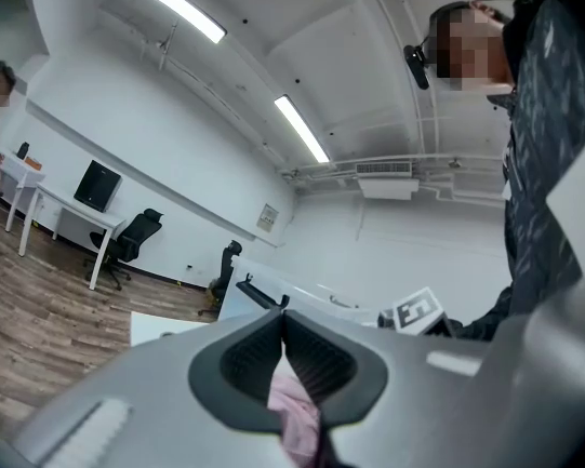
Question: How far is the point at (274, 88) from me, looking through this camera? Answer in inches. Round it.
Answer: About 69 inches from the camera.

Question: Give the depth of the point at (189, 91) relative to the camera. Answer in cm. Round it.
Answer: Maybe 191 centimetres.

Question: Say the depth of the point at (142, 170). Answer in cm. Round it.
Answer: About 174 centimetres from the camera.

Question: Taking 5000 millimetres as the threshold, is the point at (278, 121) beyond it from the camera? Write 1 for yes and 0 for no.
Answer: 0

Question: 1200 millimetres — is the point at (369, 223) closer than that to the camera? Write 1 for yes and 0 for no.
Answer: 0

